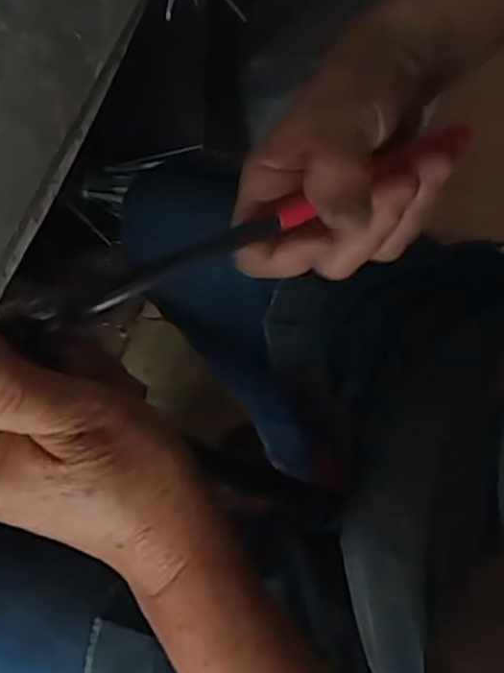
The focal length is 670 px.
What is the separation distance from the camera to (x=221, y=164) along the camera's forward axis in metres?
1.164

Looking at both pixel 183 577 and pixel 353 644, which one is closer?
pixel 183 577

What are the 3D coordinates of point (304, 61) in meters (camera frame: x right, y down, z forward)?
(0.082, -0.426, 0.997)

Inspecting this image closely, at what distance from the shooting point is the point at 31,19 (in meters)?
0.389

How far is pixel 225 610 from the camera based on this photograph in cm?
23.8

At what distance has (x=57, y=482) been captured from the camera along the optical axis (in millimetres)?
217

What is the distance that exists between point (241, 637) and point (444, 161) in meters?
0.190

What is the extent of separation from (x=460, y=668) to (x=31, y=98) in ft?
1.118

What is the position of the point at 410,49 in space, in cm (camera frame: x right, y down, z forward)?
(7.3, -13.2, 29.7)

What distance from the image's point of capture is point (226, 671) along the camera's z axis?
0.235 metres

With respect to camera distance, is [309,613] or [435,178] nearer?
[435,178]

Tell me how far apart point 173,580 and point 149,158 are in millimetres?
1034

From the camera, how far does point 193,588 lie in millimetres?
239

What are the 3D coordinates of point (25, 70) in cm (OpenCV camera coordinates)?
(-13.6, -15.9, 37.6)

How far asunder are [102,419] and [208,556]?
61 millimetres

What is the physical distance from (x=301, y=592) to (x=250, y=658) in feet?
0.669

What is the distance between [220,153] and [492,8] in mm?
861

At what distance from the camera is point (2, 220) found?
343 mm

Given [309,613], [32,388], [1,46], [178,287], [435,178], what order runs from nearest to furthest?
[32,388], [435,178], [1,46], [309,613], [178,287]

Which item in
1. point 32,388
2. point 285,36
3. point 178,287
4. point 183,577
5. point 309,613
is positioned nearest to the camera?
point 32,388

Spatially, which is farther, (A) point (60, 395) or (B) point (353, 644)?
(B) point (353, 644)

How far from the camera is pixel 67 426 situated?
0.711ft

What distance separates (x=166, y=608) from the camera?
243mm
